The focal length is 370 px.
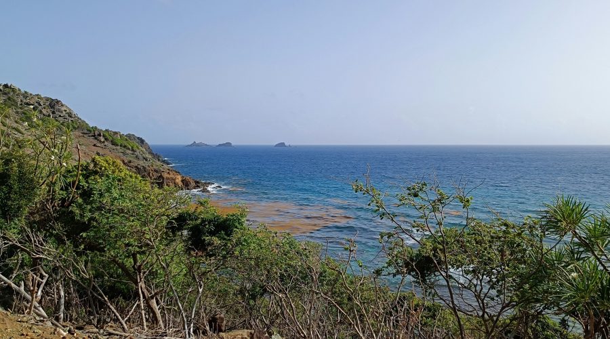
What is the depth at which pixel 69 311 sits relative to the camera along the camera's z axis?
1040cm

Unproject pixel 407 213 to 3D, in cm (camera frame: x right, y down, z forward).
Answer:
(1003, 437, 3603)

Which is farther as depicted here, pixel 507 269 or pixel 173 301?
pixel 173 301

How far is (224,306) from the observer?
13305mm

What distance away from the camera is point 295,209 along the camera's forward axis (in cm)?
4381

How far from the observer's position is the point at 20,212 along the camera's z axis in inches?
414

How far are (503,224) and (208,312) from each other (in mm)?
9511

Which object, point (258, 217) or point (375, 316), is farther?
point (258, 217)

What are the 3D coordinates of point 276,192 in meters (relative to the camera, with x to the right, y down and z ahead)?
(-4.46, 3.60, 58.16)

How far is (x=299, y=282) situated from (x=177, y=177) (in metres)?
44.9

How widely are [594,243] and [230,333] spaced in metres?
8.03

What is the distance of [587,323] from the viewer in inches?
313

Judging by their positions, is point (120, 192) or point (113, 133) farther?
point (113, 133)

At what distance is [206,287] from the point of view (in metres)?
12.5

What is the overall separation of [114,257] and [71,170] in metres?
5.99

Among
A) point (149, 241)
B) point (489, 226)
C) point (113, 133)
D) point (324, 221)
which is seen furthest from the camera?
point (113, 133)

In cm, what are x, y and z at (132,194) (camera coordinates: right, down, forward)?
(-546, 78, 1160)

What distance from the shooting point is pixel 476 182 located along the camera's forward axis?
2697 inches

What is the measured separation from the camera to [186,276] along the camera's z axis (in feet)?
42.3

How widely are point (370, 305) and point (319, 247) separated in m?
4.76

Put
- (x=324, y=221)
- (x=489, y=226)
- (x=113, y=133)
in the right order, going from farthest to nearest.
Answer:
(x=113, y=133)
(x=324, y=221)
(x=489, y=226)

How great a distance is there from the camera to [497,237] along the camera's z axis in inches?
298

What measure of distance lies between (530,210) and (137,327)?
4039 cm
